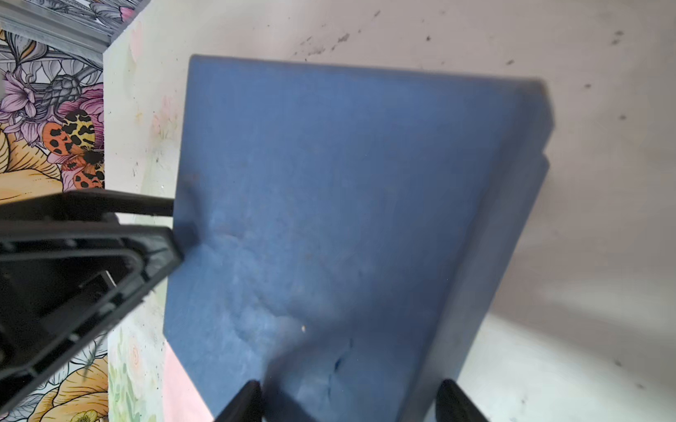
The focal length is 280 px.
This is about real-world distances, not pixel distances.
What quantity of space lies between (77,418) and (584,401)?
2.873ft

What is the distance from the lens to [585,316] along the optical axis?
9.1 cm

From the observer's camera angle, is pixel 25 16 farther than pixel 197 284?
Yes

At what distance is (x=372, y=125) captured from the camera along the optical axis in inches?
2.62

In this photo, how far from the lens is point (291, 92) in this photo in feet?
0.28

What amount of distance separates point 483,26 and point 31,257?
189 millimetres

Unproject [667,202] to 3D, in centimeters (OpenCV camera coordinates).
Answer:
(10.2, -0.3, 8.1)

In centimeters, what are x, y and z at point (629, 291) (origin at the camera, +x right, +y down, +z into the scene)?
(9.6, 2.5, 8.5)

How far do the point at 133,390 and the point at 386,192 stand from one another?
0.59m

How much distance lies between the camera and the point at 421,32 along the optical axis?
0.14 m

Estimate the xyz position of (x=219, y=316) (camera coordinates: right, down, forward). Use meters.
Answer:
(-0.046, 0.039, 0.107)

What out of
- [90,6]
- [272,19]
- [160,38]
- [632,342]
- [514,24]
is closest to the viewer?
[632,342]

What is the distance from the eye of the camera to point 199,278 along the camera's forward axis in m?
0.12

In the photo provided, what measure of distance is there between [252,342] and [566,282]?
0.11 m

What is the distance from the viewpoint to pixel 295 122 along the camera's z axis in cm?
8.3

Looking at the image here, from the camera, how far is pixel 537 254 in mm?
102

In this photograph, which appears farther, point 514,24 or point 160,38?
point 160,38

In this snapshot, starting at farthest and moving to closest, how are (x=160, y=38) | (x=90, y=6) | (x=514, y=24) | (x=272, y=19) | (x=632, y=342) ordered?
1. (x=90, y=6)
2. (x=160, y=38)
3. (x=272, y=19)
4. (x=514, y=24)
5. (x=632, y=342)

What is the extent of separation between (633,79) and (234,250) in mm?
143

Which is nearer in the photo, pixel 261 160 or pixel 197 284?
pixel 261 160

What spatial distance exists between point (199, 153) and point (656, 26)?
0.523 feet

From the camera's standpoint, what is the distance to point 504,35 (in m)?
0.11

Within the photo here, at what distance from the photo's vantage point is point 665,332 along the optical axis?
0.08m
